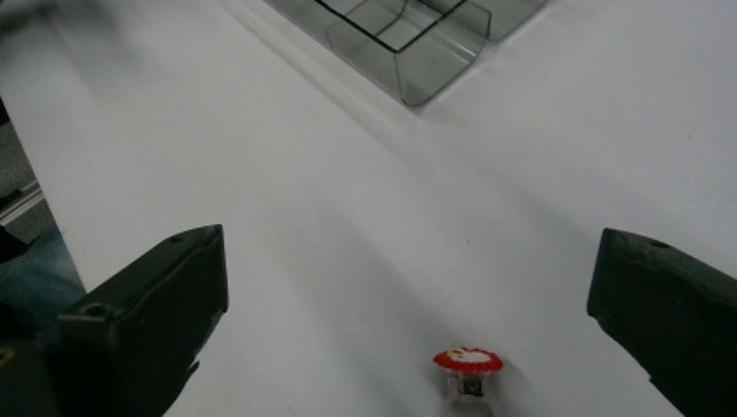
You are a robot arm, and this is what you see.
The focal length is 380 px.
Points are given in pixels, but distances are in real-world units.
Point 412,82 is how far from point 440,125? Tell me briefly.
1.1 inches
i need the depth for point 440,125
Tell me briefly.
Roughly 7.7 inches from the viewpoint.
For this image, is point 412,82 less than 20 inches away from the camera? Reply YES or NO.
YES.
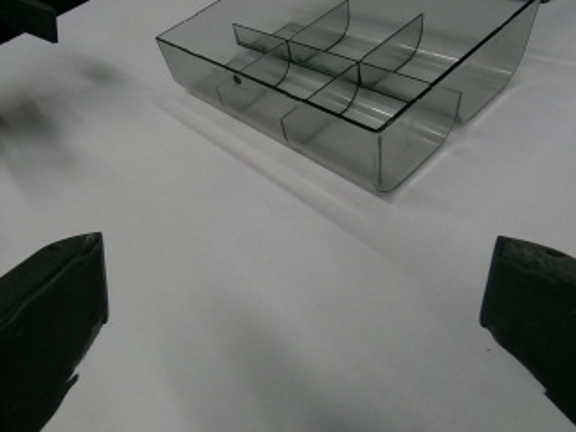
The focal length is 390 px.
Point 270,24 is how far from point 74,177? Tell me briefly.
7.6 inches
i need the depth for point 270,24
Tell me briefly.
Roughly 12.3 inches from the viewpoint.
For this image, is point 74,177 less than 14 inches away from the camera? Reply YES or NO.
YES.
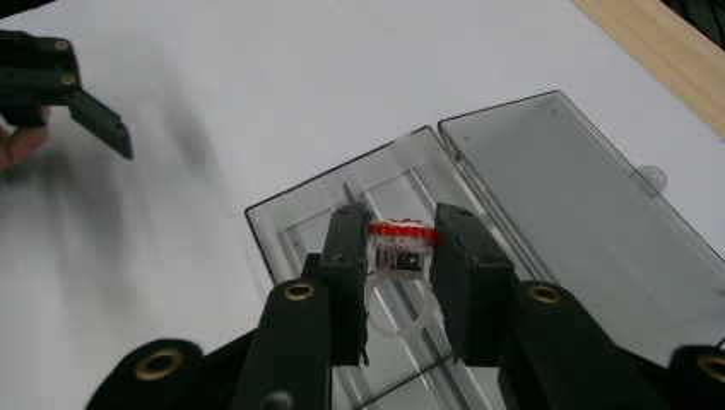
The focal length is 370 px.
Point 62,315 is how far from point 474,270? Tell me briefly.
11.0 inches
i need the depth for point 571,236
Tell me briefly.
Roughly 9.5 inches from the viewpoint.
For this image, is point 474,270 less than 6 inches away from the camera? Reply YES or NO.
YES.
